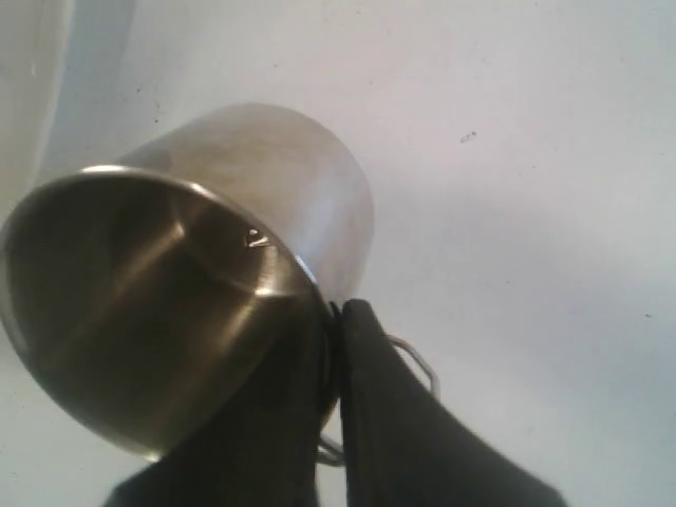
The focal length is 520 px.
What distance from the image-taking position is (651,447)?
0.280 meters

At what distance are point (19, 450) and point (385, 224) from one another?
7.36 inches

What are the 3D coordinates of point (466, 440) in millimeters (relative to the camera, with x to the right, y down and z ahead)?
(18, 29, 72)

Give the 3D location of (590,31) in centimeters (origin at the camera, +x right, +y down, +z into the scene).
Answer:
(10.5, -8.3, 21.6)

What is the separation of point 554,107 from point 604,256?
7.5 cm

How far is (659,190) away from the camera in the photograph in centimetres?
23.5

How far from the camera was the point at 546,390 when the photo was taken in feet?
0.862

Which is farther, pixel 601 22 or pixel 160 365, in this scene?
pixel 601 22

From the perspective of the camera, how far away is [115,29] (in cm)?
19.4

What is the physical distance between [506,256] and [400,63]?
9.8 cm

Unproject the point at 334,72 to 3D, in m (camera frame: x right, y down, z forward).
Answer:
(-0.001, -0.064, 0.209)

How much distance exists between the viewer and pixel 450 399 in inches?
10.18

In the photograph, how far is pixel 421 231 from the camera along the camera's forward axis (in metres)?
0.230

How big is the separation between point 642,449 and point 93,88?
31.7cm

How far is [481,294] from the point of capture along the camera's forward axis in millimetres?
242

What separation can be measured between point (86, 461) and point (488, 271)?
0.655 feet

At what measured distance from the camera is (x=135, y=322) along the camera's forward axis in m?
0.162

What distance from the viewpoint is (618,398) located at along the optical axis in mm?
268

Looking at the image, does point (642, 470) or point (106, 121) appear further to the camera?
point (642, 470)

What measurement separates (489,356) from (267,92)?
0.526 feet
